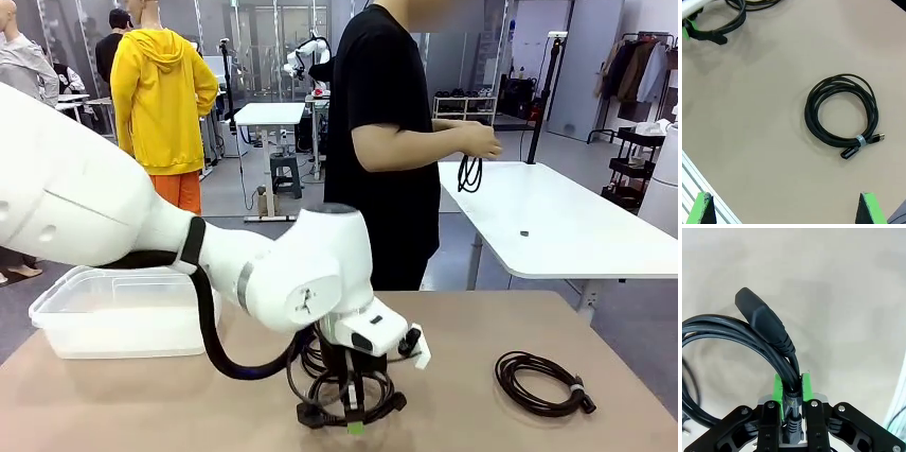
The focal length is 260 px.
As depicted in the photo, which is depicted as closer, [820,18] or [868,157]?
[868,157]

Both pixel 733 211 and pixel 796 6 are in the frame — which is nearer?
pixel 733 211

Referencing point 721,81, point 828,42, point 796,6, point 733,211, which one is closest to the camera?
point 733,211

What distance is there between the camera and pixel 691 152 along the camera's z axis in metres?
0.44

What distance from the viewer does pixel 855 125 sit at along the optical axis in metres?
0.47

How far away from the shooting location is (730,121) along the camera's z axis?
46.2 cm

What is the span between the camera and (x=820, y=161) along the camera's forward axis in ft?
1.44

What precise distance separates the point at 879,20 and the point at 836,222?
452 mm

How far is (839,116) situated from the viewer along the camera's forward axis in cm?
47.1

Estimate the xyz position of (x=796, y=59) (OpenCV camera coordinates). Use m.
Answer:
(0.006, -0.107, 0.513)

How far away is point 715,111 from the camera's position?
468mm

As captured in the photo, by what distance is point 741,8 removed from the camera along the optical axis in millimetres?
518

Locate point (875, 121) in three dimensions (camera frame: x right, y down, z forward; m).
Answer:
(0.149, 0.014, 0.453)

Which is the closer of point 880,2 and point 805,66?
point 805,66

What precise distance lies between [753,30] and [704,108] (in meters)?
0.20

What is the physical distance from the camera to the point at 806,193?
1.374ft

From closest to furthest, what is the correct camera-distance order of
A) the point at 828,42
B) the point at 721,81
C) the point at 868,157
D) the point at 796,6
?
the point at 868,157
the point at 721,81
the point at 828,42
the point at 796,6

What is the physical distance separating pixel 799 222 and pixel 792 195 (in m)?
0.05

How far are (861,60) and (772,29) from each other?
0.663 feet

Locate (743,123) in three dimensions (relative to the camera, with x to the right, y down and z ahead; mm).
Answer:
(-92, 20, 461)

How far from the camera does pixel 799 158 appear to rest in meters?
0.44

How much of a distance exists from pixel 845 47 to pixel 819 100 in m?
0.14

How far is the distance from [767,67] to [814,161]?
20.7cm
